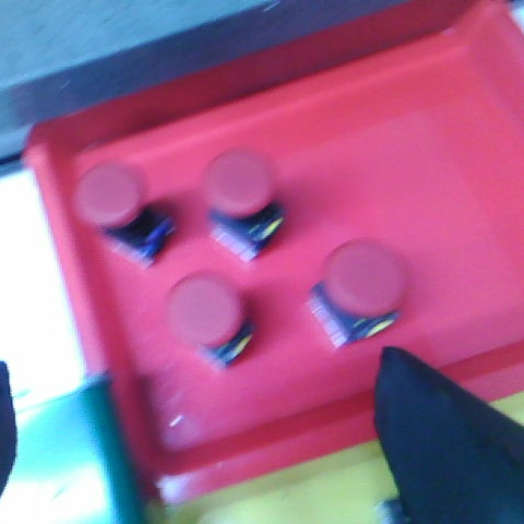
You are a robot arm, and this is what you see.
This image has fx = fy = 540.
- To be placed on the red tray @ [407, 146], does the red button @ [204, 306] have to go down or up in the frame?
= up
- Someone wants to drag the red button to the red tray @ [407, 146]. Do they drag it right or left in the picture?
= right
